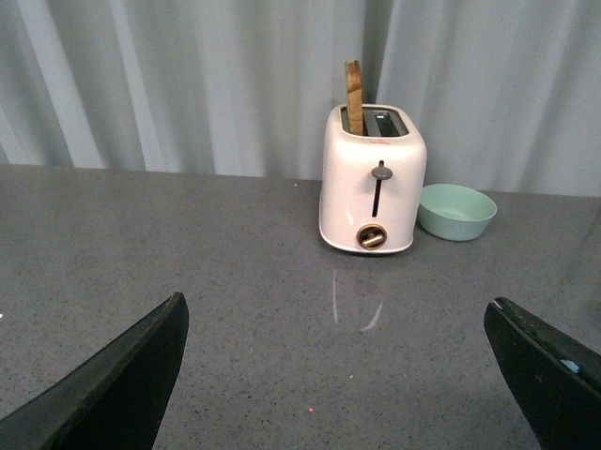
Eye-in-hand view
does the gripper need to shift left to line up with the cream toaster at <374, 171>
Reply YES or NO.

NO

Along the approach vector, what's the offset from the TCP to the cream toaster at <374, 171>?

33.0 centimetres more.

